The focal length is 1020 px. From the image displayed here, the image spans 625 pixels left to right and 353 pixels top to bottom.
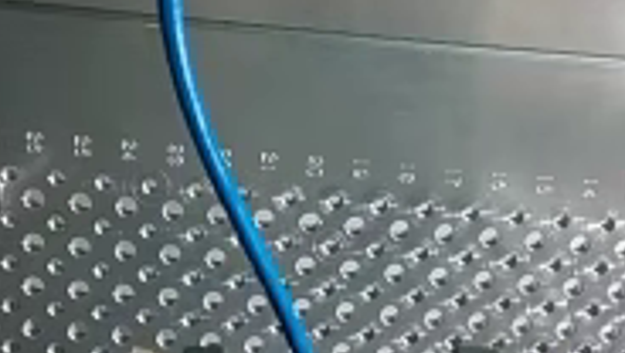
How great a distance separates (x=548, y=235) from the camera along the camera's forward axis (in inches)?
17.62

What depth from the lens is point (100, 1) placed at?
428mm

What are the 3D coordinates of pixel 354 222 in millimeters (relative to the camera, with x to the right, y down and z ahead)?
(19, 20, 449)

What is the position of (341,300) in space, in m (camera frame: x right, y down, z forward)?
(0.013, 0.055, 0.454)

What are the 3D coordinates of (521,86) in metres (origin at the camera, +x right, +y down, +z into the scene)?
(0.088, -0.037, 0.434)

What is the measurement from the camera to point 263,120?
17.22 inches

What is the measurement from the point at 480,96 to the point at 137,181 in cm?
15.1

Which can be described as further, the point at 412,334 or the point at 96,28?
the point at 412,334

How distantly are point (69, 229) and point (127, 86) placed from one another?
6.8 cm

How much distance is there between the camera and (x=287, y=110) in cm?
43.6

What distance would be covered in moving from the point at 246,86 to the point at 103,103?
0.061 metres

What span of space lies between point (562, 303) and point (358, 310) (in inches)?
3.60

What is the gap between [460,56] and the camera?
431mm

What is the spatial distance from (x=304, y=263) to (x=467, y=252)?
7.3cm

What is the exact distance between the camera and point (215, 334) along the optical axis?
0.459m

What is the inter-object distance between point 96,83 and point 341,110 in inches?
4.05

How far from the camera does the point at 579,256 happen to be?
1.475ft

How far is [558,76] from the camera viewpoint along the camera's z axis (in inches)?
17.03

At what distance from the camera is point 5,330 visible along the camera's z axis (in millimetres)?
458
